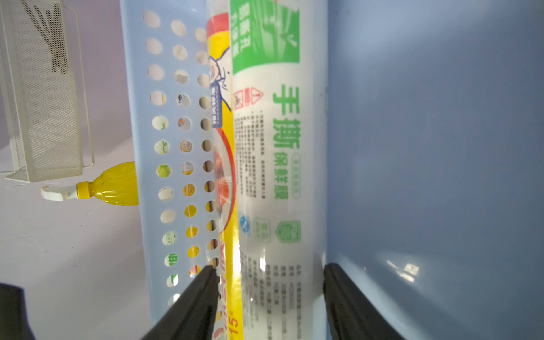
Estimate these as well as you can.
Would the gripper still be short of the plastic wrap roll located at [278, 31] after advancing 60 mm in the direction it points? (yes/no) Answer: No.
Which direction and how far sideways to align the fingertips with the plastic wrap roll located at [278, 31]? Answer: About 3 mm right.
On the wrist camera, does the arm need to shift up or down to be pointed dead at the plastic wrap roll located at [278, 31]? Answer: Up in the wrist-cam view.
